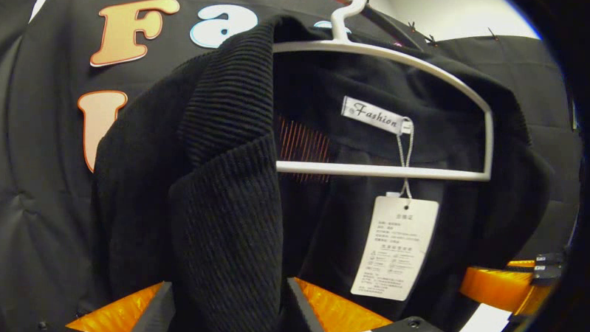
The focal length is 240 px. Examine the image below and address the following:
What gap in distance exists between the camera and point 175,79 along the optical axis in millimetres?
143

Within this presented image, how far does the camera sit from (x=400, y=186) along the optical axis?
160 mm

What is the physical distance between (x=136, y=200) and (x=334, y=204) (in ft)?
0.454

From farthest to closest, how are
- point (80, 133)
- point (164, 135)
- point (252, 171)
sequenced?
point (80, 133) → point (164, 135) → point (252, 171)

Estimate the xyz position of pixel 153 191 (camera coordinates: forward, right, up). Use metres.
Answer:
(0.139, -0.095, -0.019)

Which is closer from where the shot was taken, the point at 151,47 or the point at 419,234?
the point at 419,234

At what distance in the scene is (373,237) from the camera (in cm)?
15.7

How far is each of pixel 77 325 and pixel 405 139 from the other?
0.756 feet

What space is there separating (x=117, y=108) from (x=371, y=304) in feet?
2.458

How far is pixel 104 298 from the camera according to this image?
0.456 ft

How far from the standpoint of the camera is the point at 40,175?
405mm

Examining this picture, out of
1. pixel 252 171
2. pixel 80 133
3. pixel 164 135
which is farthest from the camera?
pixel 80 133

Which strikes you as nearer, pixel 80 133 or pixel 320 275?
pixel 320 275

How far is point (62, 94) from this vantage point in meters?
0.427

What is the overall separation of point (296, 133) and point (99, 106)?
26.35 inches

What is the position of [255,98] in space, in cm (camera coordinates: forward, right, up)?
(11.2, -1.8, 3.8)

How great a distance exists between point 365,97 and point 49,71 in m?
0.883

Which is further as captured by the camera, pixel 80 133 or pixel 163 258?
pixel 80 133

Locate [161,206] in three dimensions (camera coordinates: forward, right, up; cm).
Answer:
(14.0, -9.0, -3.2)

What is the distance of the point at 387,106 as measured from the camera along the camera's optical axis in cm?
16.3

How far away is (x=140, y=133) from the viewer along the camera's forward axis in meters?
0.139

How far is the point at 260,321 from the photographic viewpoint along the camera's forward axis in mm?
99

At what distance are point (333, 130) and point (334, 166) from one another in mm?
30
